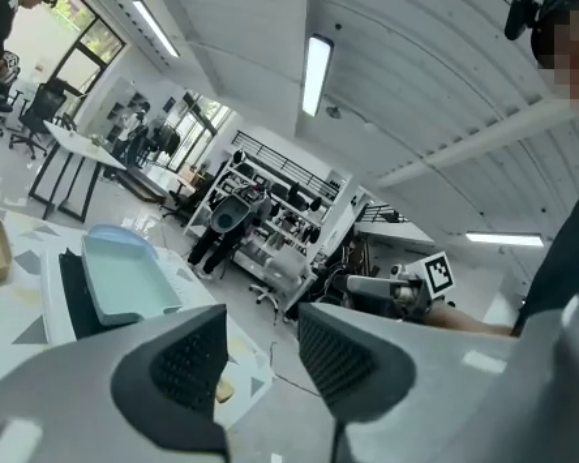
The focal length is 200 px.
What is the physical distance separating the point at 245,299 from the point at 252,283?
584 mm

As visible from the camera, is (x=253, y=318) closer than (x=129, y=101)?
Yes

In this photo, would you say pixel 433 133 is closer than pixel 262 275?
Yes

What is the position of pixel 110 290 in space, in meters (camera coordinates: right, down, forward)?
(-0.292, 0.107, 0.246)

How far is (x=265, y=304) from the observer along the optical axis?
275.6cm

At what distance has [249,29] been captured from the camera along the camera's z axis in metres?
1.587

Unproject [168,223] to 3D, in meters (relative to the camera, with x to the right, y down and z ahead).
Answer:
(-2.043, -0.103, 2.982)

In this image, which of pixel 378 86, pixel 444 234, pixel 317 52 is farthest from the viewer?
pixel 444 234

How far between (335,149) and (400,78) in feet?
7.010

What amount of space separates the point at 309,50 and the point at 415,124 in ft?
4.702

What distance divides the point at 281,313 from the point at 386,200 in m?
2.812

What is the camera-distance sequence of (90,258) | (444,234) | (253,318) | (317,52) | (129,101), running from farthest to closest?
(444,234) → (129,101) → (253,318) → (317,52) → (90,258)

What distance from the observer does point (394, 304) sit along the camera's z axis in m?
0.318

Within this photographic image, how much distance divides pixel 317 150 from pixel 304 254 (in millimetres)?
1980

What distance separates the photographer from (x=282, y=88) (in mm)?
2490

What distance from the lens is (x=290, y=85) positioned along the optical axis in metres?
2.346

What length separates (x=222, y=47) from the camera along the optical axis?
81.17 inches

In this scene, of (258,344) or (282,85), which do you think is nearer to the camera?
(258,344)

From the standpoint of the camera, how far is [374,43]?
48.76 inches

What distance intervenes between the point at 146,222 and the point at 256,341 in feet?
7.295

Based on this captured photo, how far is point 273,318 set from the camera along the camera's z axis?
2.515 m

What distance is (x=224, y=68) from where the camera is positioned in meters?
2.593

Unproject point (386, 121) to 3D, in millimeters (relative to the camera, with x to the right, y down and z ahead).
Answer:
(1238, -1315, 2146)
